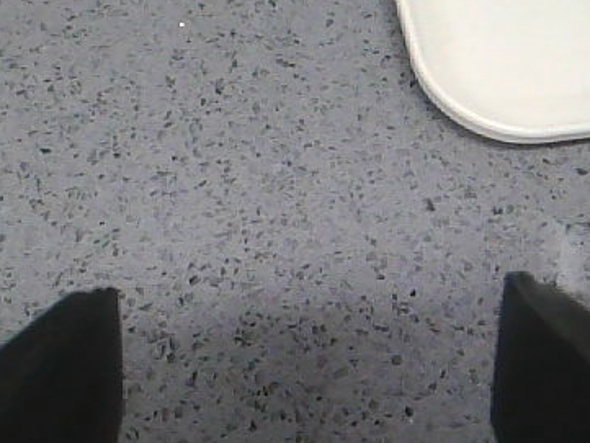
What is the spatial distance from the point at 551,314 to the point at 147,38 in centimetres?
18.7

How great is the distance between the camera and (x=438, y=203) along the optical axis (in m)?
0.240

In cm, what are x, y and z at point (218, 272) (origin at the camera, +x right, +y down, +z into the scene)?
(-2.1, 1.4, 22.7)

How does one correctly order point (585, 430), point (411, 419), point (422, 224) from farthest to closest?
point (422, 224) > point (411, 419) > point (585, 430)

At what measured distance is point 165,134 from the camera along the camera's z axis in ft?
0.794

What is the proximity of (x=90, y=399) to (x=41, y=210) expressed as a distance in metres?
0.138

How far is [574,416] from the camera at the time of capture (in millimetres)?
92

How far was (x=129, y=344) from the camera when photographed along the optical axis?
0.716 feet

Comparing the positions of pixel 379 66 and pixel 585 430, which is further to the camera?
pixel 379 66

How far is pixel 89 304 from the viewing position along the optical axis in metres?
0.106

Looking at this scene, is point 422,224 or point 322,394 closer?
point 322,394

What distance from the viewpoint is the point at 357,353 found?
22.1 centimetres

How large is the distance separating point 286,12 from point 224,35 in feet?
0.074

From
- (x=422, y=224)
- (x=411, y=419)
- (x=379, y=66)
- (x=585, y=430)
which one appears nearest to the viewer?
(x=585, y=430)

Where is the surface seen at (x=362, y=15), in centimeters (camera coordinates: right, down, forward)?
(2.2, -6.9, 26.4)

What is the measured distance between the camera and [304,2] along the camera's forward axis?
264 millimetres

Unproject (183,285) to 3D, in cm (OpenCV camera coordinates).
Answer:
(-3.1, 1.7, 22.5)

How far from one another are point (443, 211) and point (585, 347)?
149 mm

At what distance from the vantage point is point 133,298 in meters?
0.223

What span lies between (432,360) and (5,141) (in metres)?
0.138

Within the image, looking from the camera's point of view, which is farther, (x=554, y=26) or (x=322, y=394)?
(x=554, y=26)

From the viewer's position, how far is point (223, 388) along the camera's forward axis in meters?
0.215
